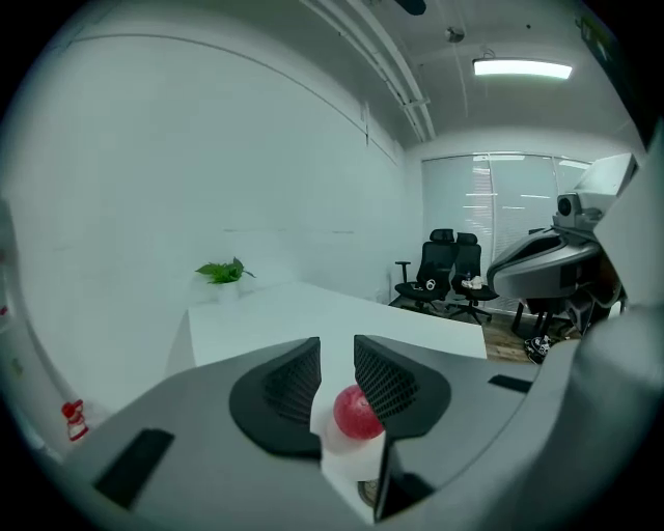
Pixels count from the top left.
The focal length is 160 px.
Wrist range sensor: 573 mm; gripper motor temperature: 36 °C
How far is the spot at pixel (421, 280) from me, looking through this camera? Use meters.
1.83
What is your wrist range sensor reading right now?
My wrist range sensor reads 573 mm.
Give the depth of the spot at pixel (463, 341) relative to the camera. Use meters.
0.32
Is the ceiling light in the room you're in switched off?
No, the ceiling light is on.
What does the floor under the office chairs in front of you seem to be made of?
It seems to be made of wood, or something with a wood look.
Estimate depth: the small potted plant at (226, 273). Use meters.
0.55
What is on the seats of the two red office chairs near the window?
The office chairs are black, not red.
